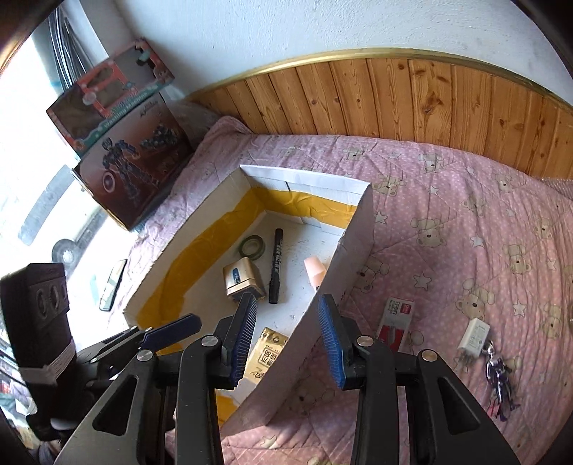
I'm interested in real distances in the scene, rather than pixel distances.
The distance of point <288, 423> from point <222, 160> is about 27.2 inches.
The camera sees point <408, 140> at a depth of 17.0 inches.
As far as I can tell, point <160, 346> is 5.8 inches from the camera.
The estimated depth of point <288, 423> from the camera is 8.0 inches.
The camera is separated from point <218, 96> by 24.2 inches.
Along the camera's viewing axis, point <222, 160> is 25.6 inches out.
